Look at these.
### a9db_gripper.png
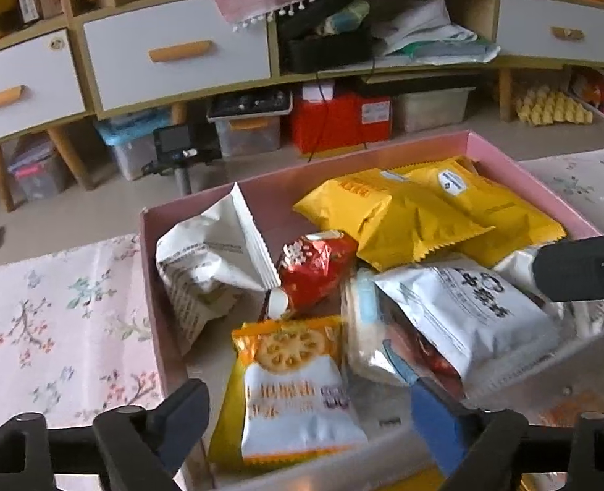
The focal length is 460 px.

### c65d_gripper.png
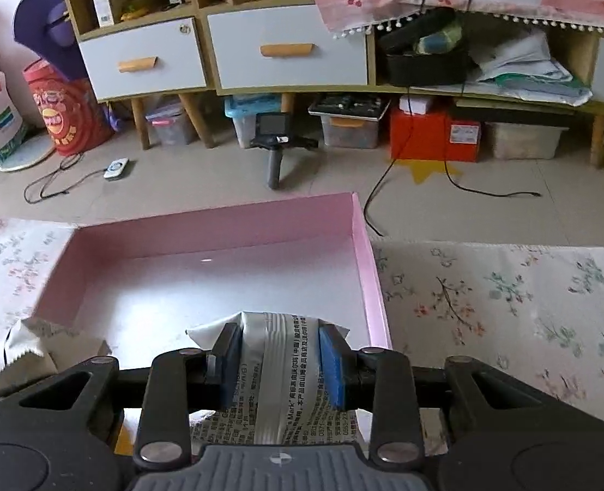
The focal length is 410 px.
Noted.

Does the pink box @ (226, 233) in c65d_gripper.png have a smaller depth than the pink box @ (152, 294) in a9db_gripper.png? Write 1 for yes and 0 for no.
0
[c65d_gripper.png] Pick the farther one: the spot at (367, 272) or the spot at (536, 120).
the spot at (536, 120)
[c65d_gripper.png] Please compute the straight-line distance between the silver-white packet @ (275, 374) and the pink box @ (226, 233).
about 22.8 cm
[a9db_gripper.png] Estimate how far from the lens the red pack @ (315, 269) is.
about 23.7 cm
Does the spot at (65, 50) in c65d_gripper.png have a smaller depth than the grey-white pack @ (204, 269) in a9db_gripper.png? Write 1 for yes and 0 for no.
0
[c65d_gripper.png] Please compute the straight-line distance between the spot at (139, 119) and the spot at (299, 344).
about 114.9 cm
